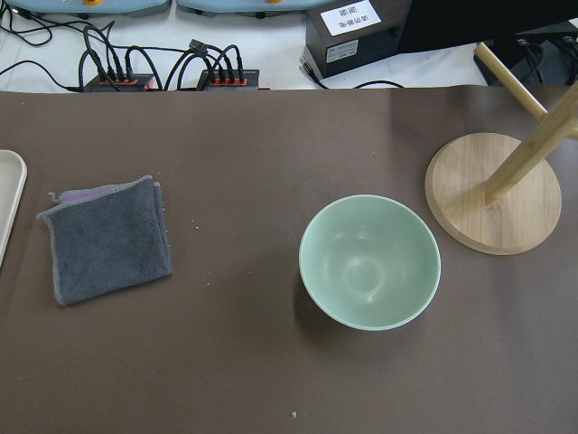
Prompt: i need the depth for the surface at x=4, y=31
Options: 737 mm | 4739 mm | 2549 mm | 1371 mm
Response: 737 mm

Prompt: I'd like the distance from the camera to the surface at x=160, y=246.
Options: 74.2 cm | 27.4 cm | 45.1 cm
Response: 45.1 cm

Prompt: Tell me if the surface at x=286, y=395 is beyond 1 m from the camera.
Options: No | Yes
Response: No

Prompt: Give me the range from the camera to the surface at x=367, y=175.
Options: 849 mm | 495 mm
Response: 495 mm

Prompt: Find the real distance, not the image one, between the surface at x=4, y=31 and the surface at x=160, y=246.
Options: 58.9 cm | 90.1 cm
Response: 58.9 cm

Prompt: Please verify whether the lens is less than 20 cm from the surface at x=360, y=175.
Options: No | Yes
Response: No

